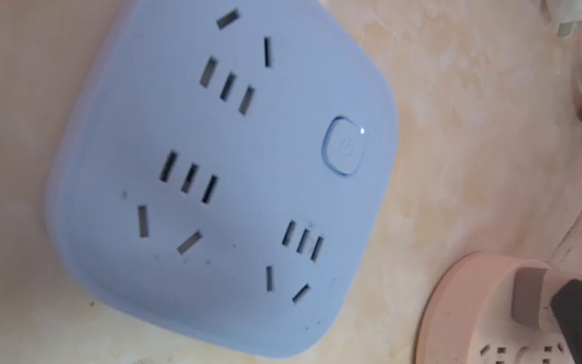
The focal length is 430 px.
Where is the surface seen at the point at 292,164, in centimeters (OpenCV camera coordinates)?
(0.0, -0.4, 12.8)

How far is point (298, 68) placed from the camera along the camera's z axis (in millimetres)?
127

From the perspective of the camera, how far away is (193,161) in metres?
0.109

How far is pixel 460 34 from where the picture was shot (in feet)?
0.721

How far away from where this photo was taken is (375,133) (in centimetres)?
14.8

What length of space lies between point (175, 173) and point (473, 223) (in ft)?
0.611

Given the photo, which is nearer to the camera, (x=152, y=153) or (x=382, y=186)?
(x=152, y=153)

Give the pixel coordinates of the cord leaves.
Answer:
(563,252)

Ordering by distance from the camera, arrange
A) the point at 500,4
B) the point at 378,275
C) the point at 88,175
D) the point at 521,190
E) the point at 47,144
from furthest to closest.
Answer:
the point at 521,190, the point at 500,4, the point at 378,275, the point at 47,144, the point at 88,175

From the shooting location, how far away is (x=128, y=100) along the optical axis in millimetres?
99

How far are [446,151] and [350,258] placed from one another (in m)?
0.102

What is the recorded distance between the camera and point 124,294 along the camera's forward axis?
0.327 feet

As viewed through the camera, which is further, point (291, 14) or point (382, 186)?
point (382, 186)

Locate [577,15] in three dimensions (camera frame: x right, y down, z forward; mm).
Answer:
(149, -80, 244)

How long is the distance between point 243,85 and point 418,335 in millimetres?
161

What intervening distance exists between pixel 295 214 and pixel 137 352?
0.067 meters

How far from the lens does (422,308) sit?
0.218 meters

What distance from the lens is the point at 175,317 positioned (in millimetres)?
108
